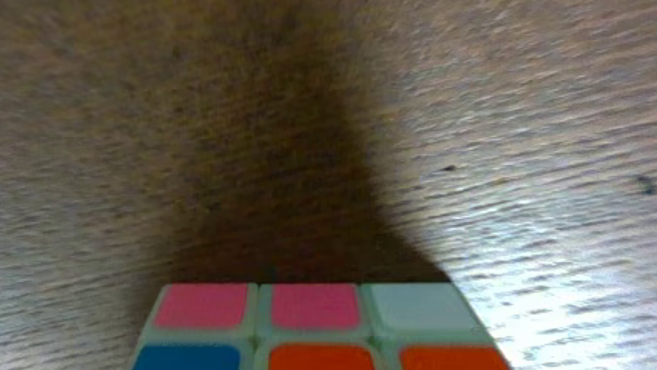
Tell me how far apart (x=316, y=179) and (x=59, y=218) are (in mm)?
48

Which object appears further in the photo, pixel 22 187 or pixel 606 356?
pixel 606 356

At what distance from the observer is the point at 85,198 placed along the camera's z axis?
0.087 meters

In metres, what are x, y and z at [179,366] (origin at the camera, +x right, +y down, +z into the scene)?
(-0.021, 0.026, 0.068)

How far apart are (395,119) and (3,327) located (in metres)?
0.087

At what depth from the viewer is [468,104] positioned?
88 mm

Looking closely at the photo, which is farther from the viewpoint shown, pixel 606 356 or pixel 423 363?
pixel 606 356

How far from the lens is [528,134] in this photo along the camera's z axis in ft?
0.296

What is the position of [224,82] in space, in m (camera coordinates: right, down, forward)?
(-0.017, -0.017, 0.083)

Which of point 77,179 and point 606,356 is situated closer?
point 77,179

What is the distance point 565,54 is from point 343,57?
36 millimetres

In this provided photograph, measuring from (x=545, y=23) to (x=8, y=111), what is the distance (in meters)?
0.090

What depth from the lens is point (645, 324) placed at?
104mm

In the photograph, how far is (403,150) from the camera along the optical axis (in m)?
0.089

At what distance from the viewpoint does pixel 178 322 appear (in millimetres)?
77

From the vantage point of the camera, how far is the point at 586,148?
92 millimetres

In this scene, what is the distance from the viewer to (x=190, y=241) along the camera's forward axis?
0.298 ft

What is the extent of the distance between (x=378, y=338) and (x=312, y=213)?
0.083ft

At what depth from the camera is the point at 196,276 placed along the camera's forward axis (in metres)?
0.093

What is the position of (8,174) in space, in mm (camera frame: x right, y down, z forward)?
(-58, -2, 84)

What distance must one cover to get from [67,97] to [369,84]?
0.051 meters
